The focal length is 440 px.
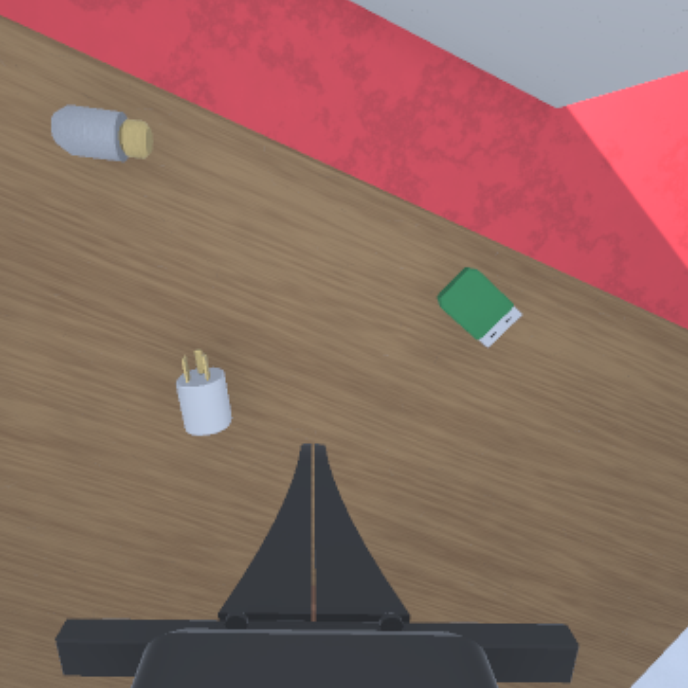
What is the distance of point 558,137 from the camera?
1.029 meters

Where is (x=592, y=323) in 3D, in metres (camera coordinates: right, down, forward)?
(0.161, -0.014, 0.311)

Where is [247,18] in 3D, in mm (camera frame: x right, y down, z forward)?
(-205, -665, 868)

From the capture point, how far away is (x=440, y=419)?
12.72 inches

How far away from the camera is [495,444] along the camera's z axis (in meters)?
0.336

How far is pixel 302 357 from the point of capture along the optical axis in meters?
0.294

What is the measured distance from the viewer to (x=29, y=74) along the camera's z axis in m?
0.219

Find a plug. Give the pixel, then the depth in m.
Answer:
[478,306], 0.287 m

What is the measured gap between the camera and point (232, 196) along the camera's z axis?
0.254m

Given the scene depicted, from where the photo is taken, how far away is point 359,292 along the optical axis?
284 mm

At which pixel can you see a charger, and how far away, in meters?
(203, 397), 0.263 meters

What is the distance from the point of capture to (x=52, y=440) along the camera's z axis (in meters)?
0.293
